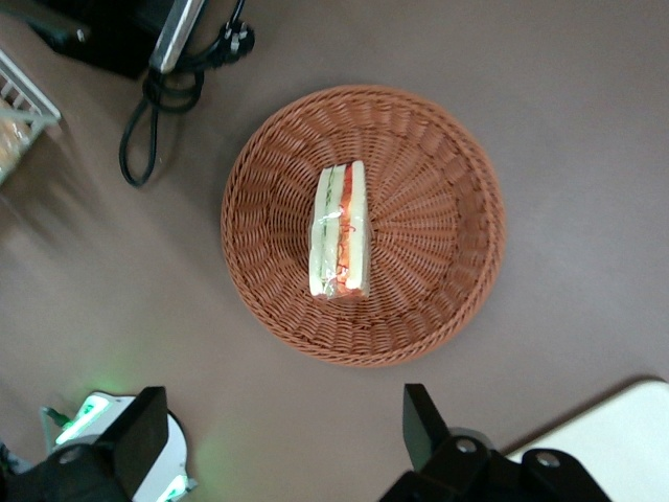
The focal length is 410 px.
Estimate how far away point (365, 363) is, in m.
0.444
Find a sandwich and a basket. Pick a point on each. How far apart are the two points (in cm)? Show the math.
Sandwich: at (341, 229), depth ≈ 38.3 cm
Basket: at (439, 199), depth ≈ 43.6 cm
Offset in the image plane ≈ 11.2 cm
Depth offset = 43.6 − 38.3 = 5.3 cm
Total distance = √(offset in the image plane² + depth offset²) = √(11.2² + 5.3²) = 12.4 cm
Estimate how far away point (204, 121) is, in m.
0.474
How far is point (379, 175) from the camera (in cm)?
43.8
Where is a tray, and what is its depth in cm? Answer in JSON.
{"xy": [616, 438], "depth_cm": 47.4}
